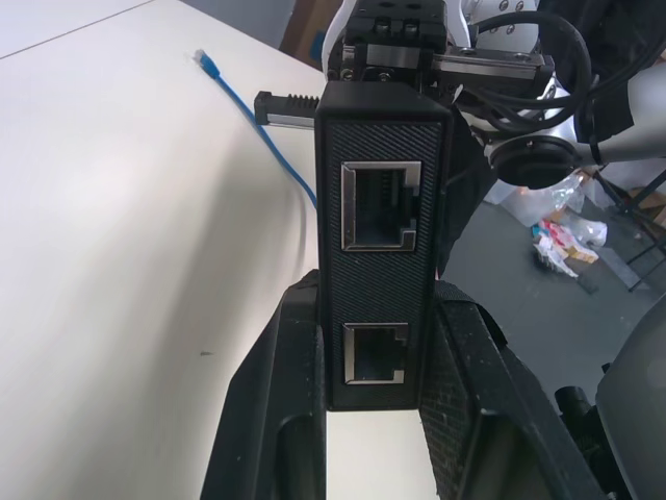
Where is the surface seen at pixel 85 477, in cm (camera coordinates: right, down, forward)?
(-9.2, 8.4, 15.1)

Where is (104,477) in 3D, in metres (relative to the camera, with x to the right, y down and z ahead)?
(-0.086, 0.085, 0.153)

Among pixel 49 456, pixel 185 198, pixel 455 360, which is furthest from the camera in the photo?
pixel 185 198

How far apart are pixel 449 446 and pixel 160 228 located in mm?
227

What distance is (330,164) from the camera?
6.7 centimetres

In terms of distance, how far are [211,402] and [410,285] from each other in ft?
0.502

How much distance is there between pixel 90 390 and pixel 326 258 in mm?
154

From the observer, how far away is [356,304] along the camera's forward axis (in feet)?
0.242

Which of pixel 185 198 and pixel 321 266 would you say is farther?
pixel 185 198

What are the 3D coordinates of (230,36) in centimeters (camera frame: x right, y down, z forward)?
(-13.1, -27.6, 52.1)

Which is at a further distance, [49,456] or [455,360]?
[49,456]

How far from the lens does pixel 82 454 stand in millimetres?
155

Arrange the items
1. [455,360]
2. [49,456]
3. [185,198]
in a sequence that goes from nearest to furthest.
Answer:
[455,360]
[49,456]
[185,198]

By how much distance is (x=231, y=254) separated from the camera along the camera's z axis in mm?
263

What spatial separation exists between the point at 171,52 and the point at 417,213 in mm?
443

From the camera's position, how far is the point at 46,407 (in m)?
0.160

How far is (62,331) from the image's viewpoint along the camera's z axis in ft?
0.600

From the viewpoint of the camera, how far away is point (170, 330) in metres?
0.207

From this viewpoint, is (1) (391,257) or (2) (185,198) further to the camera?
(2) (185,198)

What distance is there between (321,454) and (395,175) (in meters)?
0.046

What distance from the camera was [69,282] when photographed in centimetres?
20.0

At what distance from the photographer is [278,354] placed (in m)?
0.066

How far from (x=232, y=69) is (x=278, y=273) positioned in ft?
0.969
